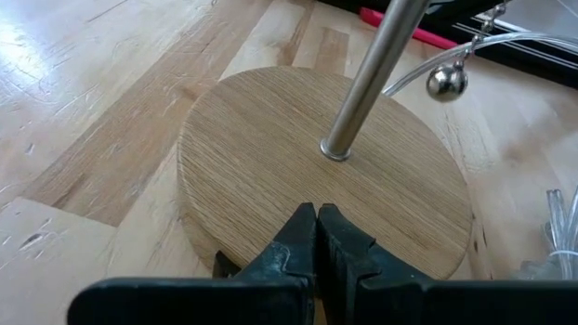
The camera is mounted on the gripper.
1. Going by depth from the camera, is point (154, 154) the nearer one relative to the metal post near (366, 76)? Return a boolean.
false
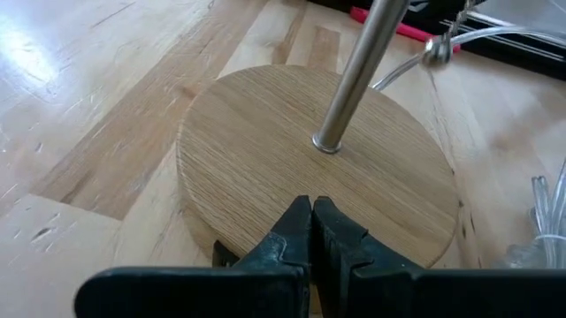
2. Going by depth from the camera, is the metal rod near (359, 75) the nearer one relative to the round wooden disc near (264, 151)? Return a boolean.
true
